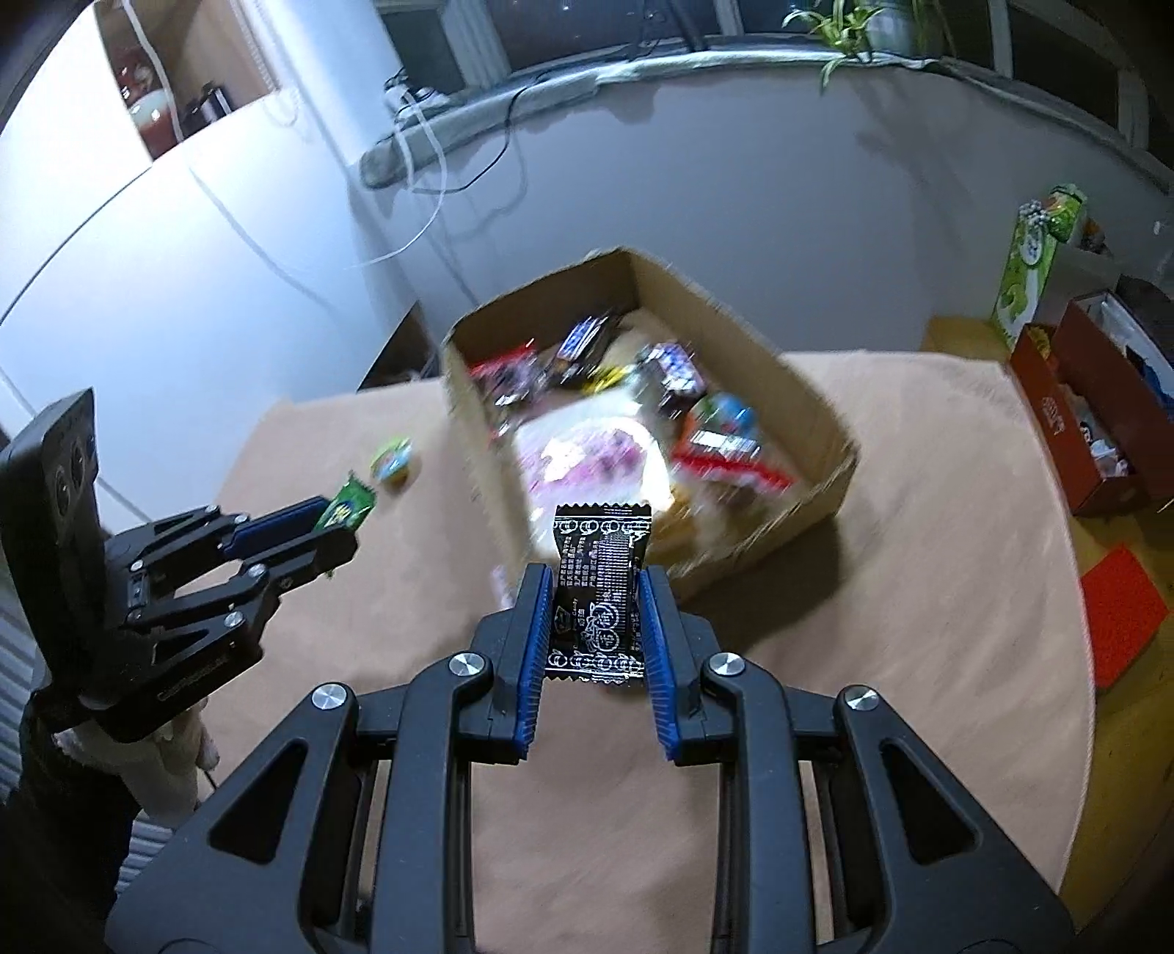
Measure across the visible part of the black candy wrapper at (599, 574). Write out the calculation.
True size ≈ 5.1 cm
Opposite edges: (595, 683), (603, 502)
Apparent size = √((603 - 595)² + (683 - 502)²) = 181 px
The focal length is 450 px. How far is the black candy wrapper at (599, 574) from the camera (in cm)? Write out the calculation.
Distance from the camera = focal length · true size / apparent size = 450 · 5.1 / 181 = 12.7 cm
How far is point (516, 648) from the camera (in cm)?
8.6
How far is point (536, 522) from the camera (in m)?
0.22
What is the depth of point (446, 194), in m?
0.62
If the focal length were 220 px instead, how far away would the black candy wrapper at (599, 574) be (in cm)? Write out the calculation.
Distance from the camera = focal length · true size / apparent size = 220 · 5.1 / 181 = 6.2 cm
